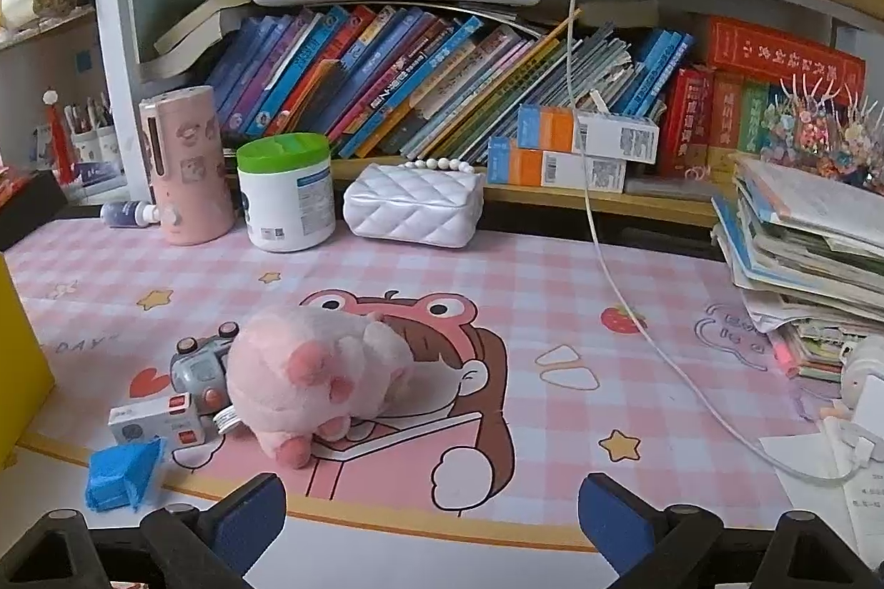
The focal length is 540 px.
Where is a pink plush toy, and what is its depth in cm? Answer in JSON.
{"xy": [303, 370], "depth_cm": 24.9}
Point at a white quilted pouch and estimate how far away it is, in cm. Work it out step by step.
Location: (394, 202)
Edges: (343, 200), (480, 211)
Apparent size = √((480 - 343)² + (211 - 200)²) = 137 px
Real size ≈ 12.7 cm
Distance from the camera = focal length × real size / apparent size = 540 × 12.7 / 137 = 50.1 cm
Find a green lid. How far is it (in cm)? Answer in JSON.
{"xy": [287, 151], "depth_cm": 45.3}
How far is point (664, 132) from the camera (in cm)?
51.1
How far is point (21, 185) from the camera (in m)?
0.594
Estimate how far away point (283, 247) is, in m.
0.490
